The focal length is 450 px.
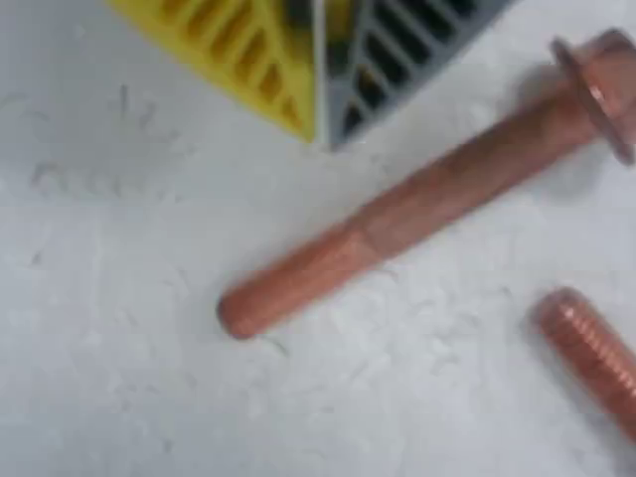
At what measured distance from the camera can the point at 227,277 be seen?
0.552 ft

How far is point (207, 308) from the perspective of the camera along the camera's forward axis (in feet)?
0.539

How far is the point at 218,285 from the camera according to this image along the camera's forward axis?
0.548 ft

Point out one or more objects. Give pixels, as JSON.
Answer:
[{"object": "bare copper bolt", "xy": [417, 209]}]
